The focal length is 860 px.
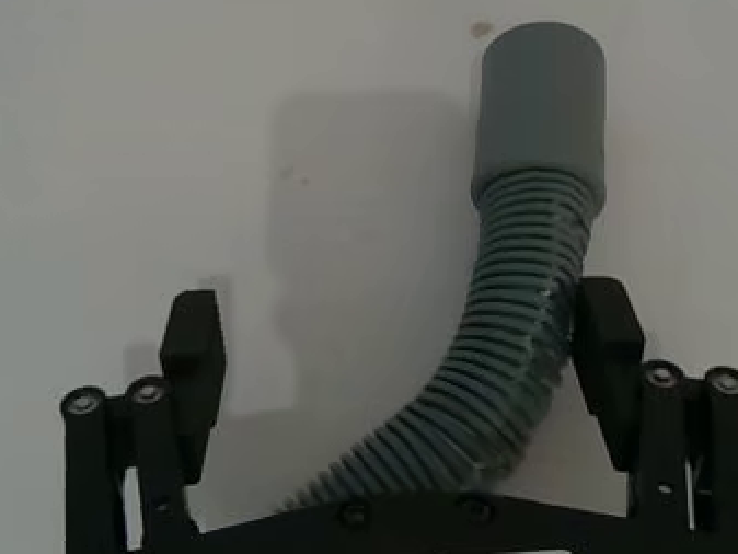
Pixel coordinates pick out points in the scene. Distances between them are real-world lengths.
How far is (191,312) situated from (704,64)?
12.5 centimetres

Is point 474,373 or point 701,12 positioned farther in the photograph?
point 701,12

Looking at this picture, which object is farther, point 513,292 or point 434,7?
point 434,7

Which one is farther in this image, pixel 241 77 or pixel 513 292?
pixel 241 77

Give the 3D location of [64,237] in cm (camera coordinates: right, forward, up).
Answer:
(-6.5, 18.3, 0.9)

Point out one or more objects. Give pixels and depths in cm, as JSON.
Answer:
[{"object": "wide grey cuff", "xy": [544, 104], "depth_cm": 16.1}]

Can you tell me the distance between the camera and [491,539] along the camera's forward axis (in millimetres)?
114

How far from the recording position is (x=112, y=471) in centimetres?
14.3

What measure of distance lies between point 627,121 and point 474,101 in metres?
0.034

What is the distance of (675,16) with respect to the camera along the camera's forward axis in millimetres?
197

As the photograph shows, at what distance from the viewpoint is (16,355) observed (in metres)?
0.174

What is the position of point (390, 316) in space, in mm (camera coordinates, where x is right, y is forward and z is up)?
(4, 173, -8)

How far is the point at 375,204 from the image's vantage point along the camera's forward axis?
182 mm

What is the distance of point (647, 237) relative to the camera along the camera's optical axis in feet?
0.576

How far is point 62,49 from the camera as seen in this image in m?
0.203

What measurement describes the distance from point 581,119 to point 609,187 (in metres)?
0.025

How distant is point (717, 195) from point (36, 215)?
5.71 inches

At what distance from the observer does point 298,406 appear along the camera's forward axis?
6.57 inches
